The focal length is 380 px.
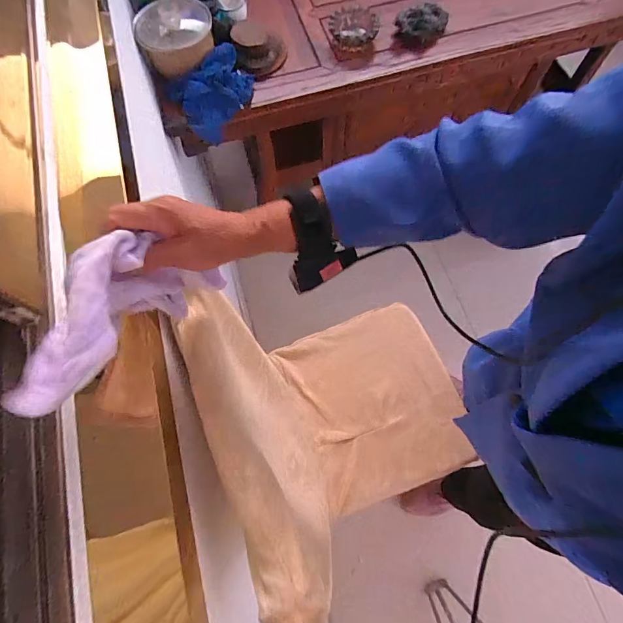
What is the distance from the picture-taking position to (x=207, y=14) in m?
0.840

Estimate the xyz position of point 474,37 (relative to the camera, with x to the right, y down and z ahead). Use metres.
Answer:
(0.383, -0.645, 0.906)

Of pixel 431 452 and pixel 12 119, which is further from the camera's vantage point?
pixel 431 452

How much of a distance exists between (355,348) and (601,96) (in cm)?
75.1

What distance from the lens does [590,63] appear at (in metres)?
1.163

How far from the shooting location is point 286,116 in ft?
2.962

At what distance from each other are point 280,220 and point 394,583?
112.2 centimetres

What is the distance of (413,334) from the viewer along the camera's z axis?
37.39 inches

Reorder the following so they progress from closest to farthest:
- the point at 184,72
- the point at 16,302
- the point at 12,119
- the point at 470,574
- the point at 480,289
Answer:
the point at 16,302 < the point at 12,119 < the point at 184,72 < the point at 470,574 < the point at 480,289

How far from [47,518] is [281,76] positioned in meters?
0.909

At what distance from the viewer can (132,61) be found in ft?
2.513

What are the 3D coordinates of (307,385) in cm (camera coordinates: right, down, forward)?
(-0.9, 17.7, 91.7)

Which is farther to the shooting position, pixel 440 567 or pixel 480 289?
pixel 480 289

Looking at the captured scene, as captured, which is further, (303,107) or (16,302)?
(303,107)

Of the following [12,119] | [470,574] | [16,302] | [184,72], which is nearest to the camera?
[16,302]

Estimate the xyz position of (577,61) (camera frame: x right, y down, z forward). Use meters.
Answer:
(0.803, -0.756, 1.161)

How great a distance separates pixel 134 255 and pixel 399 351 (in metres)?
0.736

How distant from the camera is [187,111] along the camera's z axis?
2.723 ft

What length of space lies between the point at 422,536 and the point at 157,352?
3.563 ft

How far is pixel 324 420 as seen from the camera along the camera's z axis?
0.889m

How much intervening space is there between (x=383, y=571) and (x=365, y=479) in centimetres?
44.4

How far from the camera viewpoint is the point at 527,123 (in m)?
0.286

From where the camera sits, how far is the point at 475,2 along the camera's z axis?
0.943 metres
